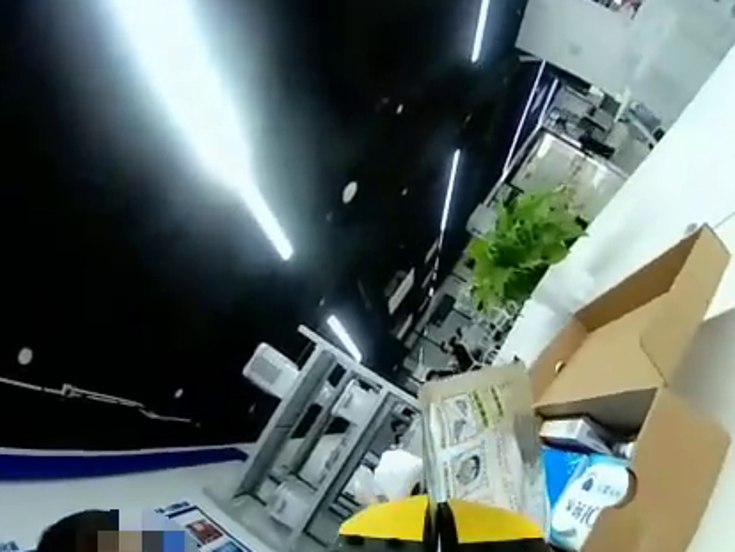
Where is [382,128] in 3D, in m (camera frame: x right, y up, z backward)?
(0.103, 1.393, -3.323)

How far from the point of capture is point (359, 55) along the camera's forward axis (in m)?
2.526

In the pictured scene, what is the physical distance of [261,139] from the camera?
92.21 inches

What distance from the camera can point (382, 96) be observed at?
9.998ft

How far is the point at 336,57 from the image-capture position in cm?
236.9

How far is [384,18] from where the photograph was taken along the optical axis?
95.22 inches

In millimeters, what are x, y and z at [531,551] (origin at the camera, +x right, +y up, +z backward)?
(36, -62, -62)

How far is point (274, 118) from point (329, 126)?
58.7 cm

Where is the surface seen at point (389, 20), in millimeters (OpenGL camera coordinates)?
(83, 2057, -2463)

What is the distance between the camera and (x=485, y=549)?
65 mm

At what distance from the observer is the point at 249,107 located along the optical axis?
6.883ft

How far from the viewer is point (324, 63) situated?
2.320 m

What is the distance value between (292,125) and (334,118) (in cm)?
43.1

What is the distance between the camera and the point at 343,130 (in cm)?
295.1
